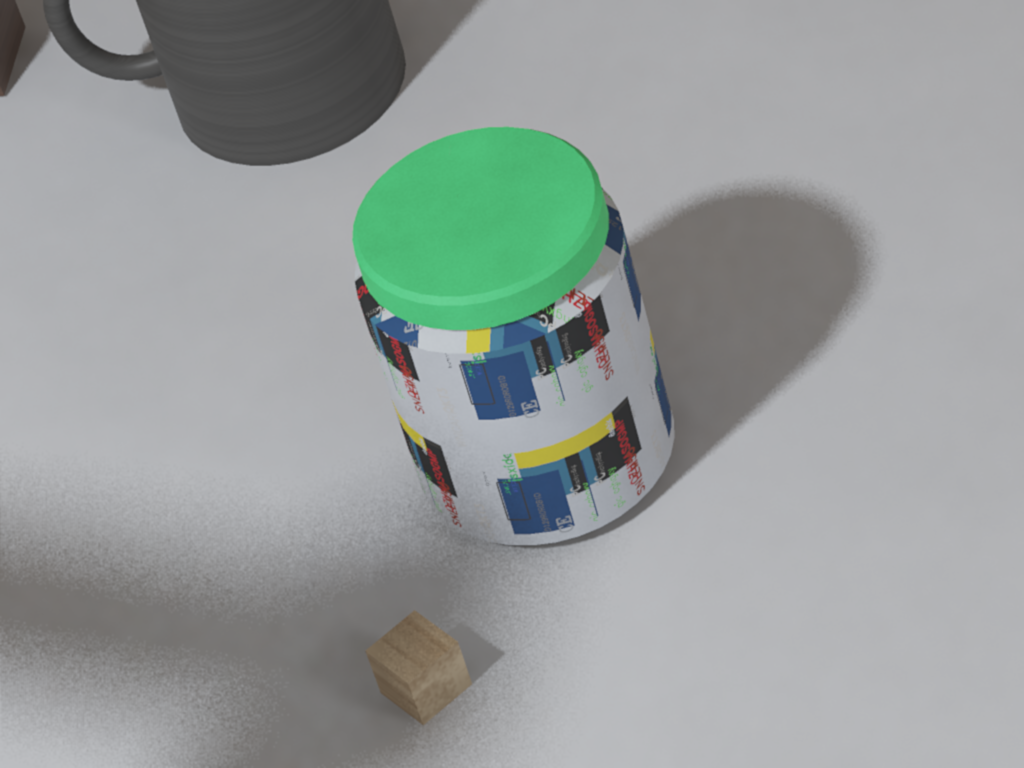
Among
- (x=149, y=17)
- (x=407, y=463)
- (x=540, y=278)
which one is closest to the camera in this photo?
(x=540, y=278)

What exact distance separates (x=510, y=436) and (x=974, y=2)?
0.988 ft

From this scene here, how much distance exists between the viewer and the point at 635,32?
144.1 cm

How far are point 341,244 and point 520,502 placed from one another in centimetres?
18.4

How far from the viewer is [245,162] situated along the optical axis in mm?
1433

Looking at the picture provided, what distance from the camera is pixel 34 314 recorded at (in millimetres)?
1401

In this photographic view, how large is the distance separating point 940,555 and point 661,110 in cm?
25.2

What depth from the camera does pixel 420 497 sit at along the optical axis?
129.5cm

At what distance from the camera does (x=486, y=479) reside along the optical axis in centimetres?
124.0

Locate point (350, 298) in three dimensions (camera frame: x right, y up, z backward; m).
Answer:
(-0.058, 0.031, -1.371)

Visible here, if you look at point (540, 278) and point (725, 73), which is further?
point (725, 73)

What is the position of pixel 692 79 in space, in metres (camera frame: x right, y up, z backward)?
(0.067, 0.113, -1.415)

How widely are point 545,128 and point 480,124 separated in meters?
0.03

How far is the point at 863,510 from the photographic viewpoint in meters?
1.25

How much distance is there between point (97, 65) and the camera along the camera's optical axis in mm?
1446

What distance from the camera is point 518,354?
1.20m

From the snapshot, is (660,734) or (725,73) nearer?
(660,734)
